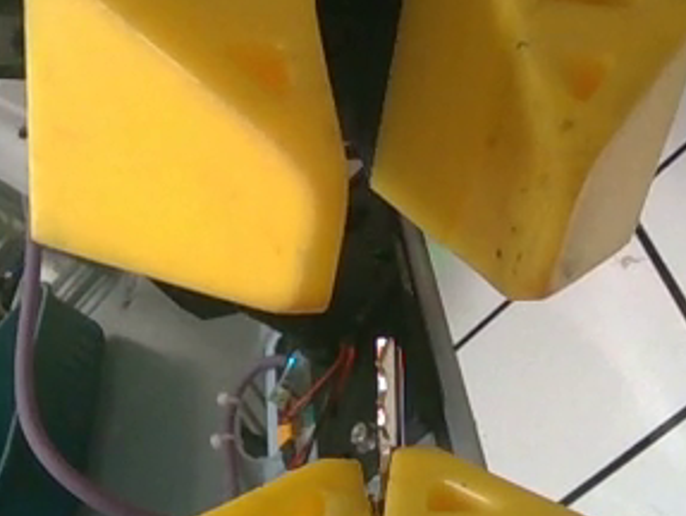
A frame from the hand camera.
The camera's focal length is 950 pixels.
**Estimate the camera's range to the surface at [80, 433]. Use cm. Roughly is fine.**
Close to 68 cm.

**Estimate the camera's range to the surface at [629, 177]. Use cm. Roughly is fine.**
Close to 9 cm.

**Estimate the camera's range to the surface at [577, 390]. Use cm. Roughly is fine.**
Close to 35 cm.

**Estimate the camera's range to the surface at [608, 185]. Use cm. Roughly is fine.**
Close to 9 cm.

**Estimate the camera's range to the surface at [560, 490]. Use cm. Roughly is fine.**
Close to 34 cm.

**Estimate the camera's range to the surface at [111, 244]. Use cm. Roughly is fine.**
Close to 9 cm.

